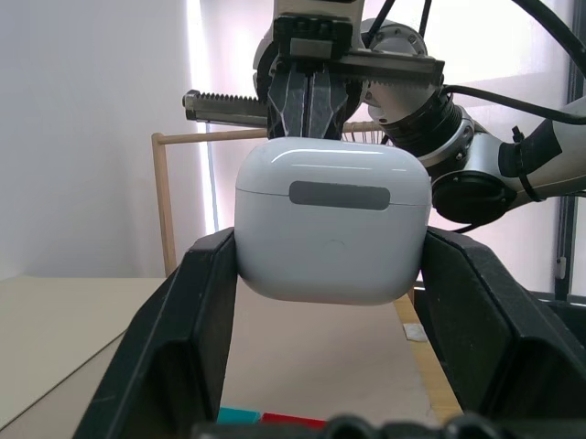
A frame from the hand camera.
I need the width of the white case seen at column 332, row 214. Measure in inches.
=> Around 1.9 in across.
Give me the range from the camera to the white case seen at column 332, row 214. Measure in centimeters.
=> Maybe 8.7 cm.
